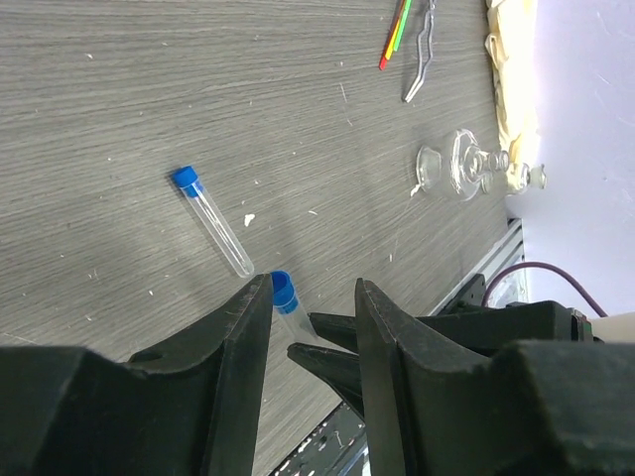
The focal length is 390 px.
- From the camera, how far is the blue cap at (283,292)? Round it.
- 17 cm.
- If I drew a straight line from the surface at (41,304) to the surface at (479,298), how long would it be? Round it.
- 53 cm.
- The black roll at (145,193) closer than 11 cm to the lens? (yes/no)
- No black roll in view.
